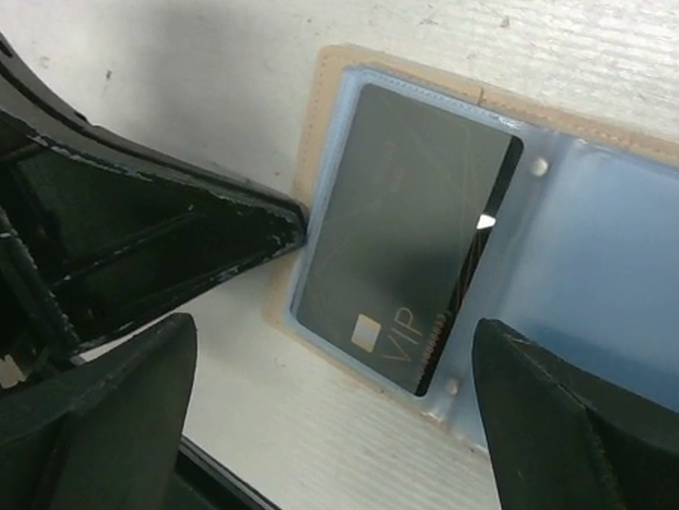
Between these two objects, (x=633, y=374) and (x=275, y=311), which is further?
(x=275, y=311)

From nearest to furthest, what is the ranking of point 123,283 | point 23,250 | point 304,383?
point 23,250 → point 123,283 → point 304,383

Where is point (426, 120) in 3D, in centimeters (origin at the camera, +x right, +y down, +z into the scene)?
(2.6, -4.0, 17.6)

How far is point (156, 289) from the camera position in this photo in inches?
7.65

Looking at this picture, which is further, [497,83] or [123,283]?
[123,283]

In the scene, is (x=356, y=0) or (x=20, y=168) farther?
(x=356, y=0)

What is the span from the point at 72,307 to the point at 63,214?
2.8 cm

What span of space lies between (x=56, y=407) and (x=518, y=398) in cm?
8.1

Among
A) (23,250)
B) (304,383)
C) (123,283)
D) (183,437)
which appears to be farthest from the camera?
(183,437)

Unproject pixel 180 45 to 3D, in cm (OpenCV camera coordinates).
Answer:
(-6.5, -8.5, 23.9)

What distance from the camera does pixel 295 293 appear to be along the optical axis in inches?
8.49

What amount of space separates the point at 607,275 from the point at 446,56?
0.079 m

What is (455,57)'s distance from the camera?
0.175m

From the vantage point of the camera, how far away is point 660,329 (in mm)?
149

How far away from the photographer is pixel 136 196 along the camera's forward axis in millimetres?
182

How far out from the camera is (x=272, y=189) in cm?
22.0

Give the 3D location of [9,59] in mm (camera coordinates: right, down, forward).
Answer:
(-103, -61, 184)

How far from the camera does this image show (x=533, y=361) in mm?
109

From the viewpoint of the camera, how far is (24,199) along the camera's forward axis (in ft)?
0.563

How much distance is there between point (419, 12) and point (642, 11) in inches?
2.49

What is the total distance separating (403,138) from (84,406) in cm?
12.4

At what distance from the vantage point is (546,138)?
6.41 inches

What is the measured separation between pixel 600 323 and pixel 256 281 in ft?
0.415
